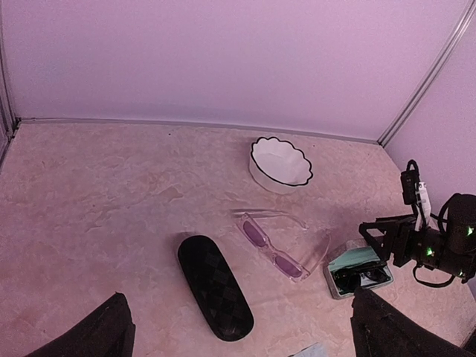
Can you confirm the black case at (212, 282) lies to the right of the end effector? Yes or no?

no

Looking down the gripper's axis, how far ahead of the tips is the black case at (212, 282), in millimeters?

approx. 173 mm

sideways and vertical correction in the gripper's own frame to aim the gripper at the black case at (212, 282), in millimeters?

35 mm to the left, 180 mm down

